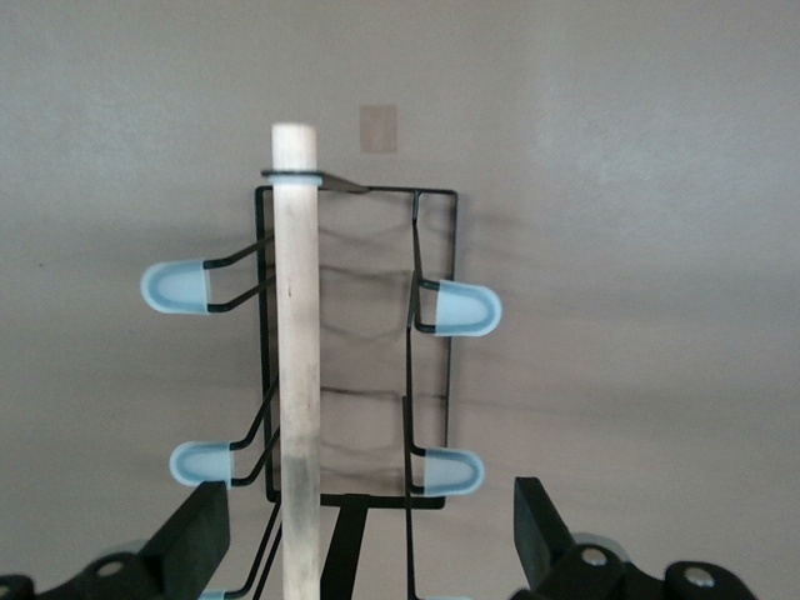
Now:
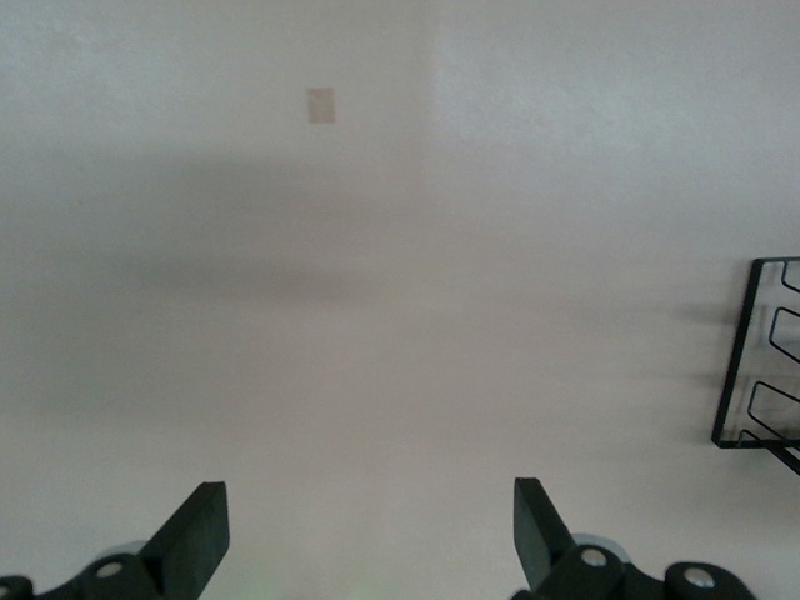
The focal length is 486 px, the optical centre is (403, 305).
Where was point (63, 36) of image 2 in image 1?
[28, 39]
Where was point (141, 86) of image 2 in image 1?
[131, 105]
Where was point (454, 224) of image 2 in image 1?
[566, 295]
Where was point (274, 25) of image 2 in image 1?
[317, 19]
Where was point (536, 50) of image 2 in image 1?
[692, 47]
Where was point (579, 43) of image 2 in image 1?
[757, 33]
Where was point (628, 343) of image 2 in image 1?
out of view
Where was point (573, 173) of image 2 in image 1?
[743, 221]
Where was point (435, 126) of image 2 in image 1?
[542, 156]
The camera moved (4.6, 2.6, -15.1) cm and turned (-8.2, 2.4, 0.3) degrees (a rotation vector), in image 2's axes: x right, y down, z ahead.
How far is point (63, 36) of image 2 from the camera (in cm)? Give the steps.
Same point in image 1: (28, 39)
Lens distortion: small
Corrected for the turn = (28, 39) rotated by (8.2, -2.4, -0.3) degrees = (-47, -70)
Parallax in x = -47 - 63 = -110 px
Pixels from centre = -47 - 403 = -450 px
Depth = (focal length * move right - pixels from centre * move ahead) / parallax = (486 * 4.6 - (-450) * (-15.1)) / (-110) = (2235.6 - 6795) / (-110) = -4559.4 / (-110) = 41.4 cm
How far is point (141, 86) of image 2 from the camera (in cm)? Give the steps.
Same point in image 1: (131, 105)
Lens distortion: small
Corrected for the turn = (131, 105) rotated by (8.2, -2.4, -0.3) degrees = (80, 13)
Parallax in y = 13 - 86 = -73 px
Pixels from centre = 13 - 305 = -292 px
Depth = (focal length * move down - pixels from centre * move ahead) / parallax = (486 * 2.6 - (-292) * (-15.1)) / (-73) = (1263.6 - 4409.2) / (-73) = -3145.6 / (-73) = 43.1 cm
